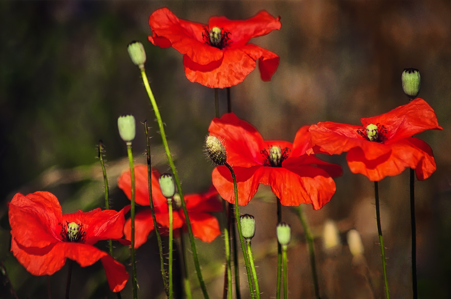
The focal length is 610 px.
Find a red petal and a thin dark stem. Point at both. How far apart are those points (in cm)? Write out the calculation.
Red petal: at (407, 120), depth ≈ 33.5 cm
Thin dark stem: at (153, 212), depth ≈ 32.7 cm
Difference in the image plane ≈ 14.7 cm
Depth difference = 33.5 - 32.7 = 0.8 cm
Straight-line distance = √(difference in the image plane² + depth difference²) = √(14.7² + 0.8²) = 14.7 cm
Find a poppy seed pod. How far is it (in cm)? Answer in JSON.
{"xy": [411, 82], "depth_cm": 33.5}
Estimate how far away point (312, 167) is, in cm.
34.6
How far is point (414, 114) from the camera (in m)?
0.334
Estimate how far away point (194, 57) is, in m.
0.339
